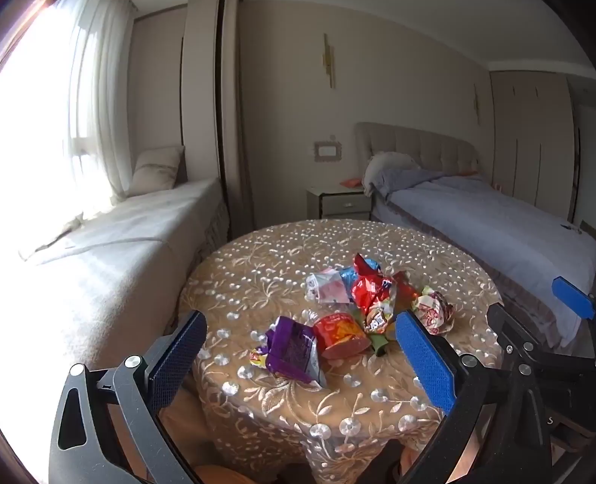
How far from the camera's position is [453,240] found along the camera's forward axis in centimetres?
108.8

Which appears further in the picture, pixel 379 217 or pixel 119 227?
pixel 379 217

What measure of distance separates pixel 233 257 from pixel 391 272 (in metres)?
0.402

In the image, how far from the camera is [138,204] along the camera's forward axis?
3.031 feet

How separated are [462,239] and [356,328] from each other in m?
1.078

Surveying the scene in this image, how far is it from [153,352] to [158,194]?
1282 mm

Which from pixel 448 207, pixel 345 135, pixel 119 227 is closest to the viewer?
pixel 119 227

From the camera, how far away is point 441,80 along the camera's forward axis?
1929mm

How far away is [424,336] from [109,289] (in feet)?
1.269

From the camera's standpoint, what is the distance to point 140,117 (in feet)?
4.130

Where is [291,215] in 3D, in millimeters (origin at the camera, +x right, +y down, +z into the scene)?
(-57, -252, 2210)

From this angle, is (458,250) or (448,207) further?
(448,207)

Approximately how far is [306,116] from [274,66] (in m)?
0.567

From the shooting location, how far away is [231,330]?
35.8 centimetres

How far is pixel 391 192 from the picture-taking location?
5.551ft

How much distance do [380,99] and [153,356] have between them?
100.50 inches

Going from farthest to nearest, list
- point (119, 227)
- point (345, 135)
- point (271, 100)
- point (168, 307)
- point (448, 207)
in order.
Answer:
1. point (345, 135)
2. point (271, 100)
3. point (448, 207)
4. point (119, 227)
5. point (168, 307)

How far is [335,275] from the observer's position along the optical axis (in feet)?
1.274

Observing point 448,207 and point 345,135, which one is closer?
point 448,207

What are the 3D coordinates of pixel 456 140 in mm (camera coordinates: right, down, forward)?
(1987, -1305, 2219)

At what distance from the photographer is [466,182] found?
6.403ft

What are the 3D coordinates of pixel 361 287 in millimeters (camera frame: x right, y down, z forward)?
(93, 66, 325)

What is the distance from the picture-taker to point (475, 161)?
2.278 metres
